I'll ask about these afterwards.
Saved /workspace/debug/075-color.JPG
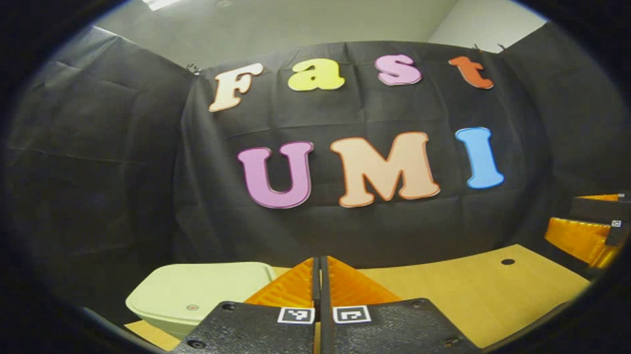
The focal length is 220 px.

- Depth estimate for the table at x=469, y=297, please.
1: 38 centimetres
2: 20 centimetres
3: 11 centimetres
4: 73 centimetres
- 1
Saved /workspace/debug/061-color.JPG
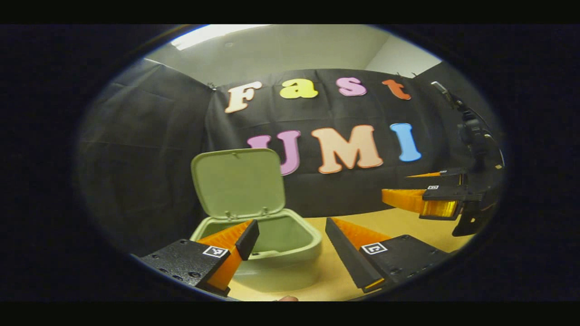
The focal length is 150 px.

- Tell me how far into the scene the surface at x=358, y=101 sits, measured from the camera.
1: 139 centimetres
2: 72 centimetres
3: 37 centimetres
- 2
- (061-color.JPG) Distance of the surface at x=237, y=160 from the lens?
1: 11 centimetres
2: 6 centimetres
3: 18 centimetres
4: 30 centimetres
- 4
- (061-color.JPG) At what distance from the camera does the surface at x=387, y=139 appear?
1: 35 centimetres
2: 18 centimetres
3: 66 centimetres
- 3
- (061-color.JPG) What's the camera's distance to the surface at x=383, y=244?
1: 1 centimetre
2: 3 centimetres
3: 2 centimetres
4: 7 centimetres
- 4
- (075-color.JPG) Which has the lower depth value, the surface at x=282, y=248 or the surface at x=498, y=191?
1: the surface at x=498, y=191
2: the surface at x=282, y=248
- 1
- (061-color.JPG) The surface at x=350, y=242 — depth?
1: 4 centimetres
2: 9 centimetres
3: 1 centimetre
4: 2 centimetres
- 2
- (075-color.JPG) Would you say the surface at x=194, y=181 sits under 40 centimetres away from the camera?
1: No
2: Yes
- 1
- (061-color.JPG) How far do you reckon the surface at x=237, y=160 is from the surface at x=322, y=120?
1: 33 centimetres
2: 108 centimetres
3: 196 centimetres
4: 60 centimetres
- 4
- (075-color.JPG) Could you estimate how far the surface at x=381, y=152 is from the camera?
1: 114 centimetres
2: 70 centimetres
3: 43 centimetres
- 2
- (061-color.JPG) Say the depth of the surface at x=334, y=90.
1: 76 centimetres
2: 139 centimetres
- 1
